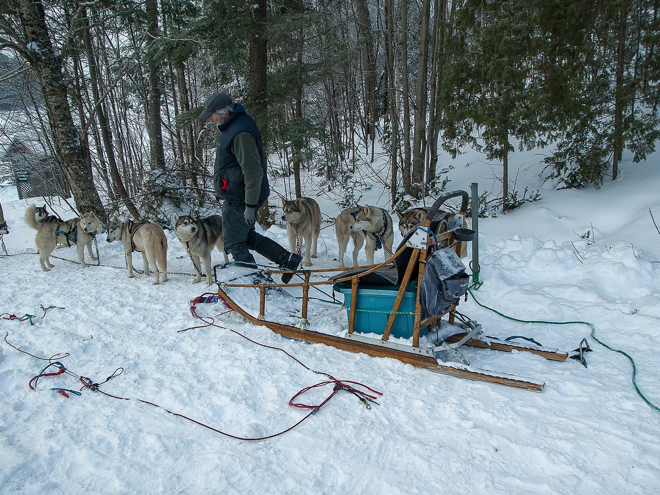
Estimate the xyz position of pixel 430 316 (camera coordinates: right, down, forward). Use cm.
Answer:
(74, 51, 300)

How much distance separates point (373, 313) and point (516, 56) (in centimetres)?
638

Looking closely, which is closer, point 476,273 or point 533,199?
point 476,273

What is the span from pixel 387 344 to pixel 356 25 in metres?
14.7

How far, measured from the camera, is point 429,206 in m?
9.03

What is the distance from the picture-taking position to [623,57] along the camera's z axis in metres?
7.15

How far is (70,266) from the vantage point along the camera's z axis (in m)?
6.47

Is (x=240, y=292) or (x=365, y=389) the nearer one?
(x=365, y=389)

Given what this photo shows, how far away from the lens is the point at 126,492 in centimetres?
188

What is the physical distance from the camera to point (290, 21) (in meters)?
7.54

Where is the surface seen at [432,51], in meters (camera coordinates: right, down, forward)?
(2.79, -5.30, 11.02)

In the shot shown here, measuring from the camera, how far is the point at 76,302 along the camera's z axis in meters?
4.54

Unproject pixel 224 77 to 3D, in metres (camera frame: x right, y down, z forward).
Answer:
(-2.21, -3.58, 8.67)

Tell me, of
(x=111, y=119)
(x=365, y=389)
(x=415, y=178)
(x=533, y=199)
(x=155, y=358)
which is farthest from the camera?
(x=111, y=119)

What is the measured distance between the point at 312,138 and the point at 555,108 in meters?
4.97

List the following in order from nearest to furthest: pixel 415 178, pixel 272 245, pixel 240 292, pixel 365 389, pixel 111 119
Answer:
pixel 365 389, pixel 240 292, pixel 272 245, pixel 415 178, pixel 111 119

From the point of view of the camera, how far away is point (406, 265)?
305 centimetres

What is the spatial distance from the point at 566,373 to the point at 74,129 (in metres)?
8.90

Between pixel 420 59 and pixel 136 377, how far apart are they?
8.65 m

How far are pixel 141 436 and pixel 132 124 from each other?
626 inches

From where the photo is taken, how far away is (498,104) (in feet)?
24.3

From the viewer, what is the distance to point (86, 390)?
108 inches
